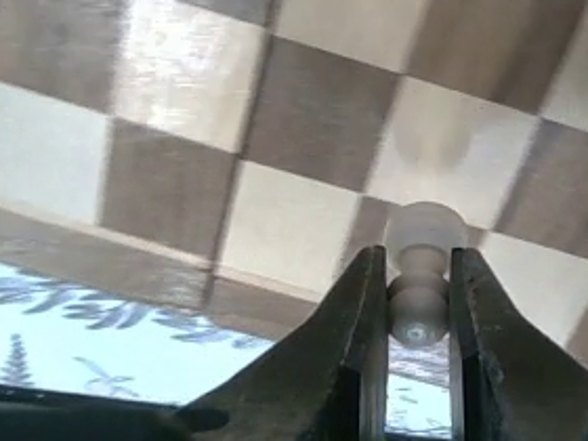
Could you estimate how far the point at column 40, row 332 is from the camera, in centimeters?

26.5 cm

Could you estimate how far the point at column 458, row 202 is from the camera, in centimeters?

18.0 cm

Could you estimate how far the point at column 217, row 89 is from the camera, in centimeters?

17.5 cm

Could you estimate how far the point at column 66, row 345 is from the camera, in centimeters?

26.6 cm

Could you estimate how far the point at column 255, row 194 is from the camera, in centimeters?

18.9 cm

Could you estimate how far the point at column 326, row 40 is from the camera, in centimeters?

16.4 cm

